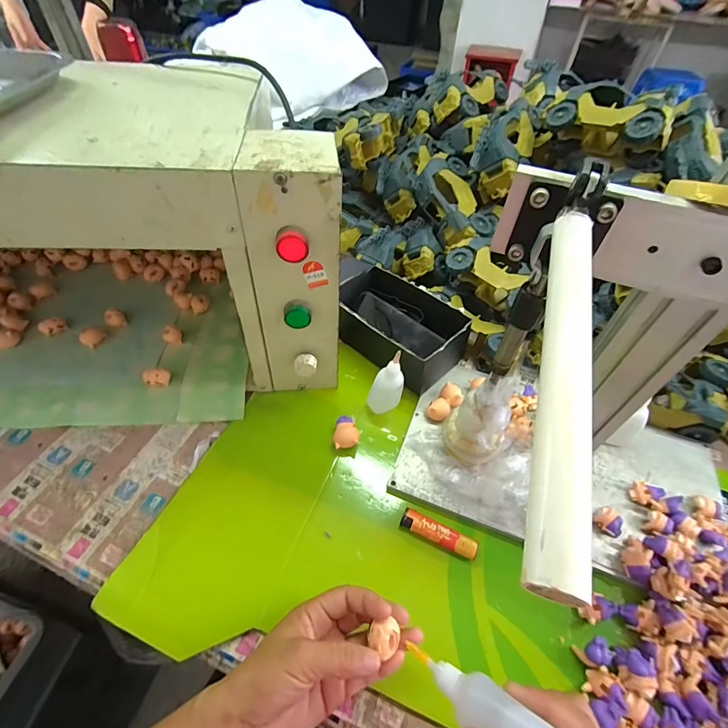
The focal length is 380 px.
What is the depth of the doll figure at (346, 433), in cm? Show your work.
Endpoints: (345, 415), (345, 449)
Physical size ≈ 4.2 cm
Apparent size = 449 − 415 = 34 px
Distance from the camera = focal length × physical size ÷ apparent size = 380 × 4.2 ÷ 34 = 46.9 cm
